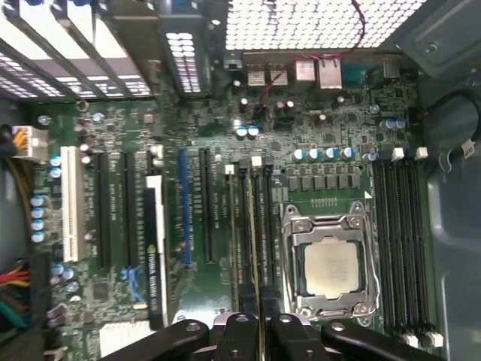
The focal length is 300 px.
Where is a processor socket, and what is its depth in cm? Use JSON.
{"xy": [329, 277], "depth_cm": 23.5}
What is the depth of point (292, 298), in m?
0.236
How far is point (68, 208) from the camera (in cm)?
21.7
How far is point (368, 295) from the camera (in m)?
0.241
